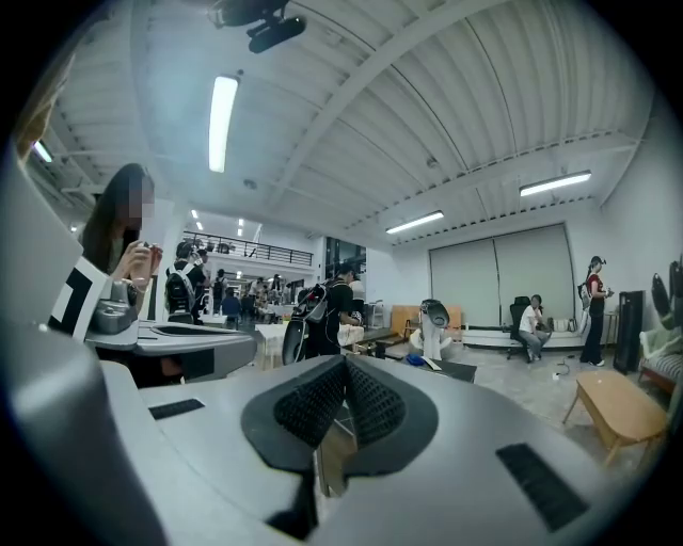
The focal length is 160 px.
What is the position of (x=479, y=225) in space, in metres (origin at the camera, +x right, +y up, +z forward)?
(3.527, 1.319, 3.424)

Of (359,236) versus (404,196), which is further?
(359,236)

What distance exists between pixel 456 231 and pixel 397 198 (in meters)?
2.37

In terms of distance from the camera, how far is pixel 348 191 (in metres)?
2.74

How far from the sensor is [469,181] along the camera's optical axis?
1940 mm

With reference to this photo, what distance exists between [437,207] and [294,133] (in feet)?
9.84

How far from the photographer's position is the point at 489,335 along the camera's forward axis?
302.0 centimetres

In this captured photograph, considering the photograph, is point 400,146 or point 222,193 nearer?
point 400,146

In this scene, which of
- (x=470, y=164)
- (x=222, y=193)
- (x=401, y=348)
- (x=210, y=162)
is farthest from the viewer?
(x=401, y=348)

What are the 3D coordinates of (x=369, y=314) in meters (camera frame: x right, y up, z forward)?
(0.854, -1.320, 5.450)

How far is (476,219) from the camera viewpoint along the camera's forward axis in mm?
3274

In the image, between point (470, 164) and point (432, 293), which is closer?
point (470, 164)

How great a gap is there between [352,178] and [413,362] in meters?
2.62

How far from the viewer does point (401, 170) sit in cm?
212.4

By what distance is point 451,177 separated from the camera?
209.3 centimetres

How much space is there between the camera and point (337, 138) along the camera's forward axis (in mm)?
1636

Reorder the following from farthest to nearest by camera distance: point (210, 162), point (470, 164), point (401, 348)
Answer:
point (401, 348) → point (470, 164) → point (210, 162)

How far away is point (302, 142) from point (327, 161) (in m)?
0.50

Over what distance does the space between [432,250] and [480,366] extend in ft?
11.27

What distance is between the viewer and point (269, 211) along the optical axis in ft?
10.05

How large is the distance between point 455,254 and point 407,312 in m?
2.26

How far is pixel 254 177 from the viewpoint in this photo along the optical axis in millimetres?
2238

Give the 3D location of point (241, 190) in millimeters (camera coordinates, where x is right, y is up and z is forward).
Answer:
(-1931, 1601, 2526)
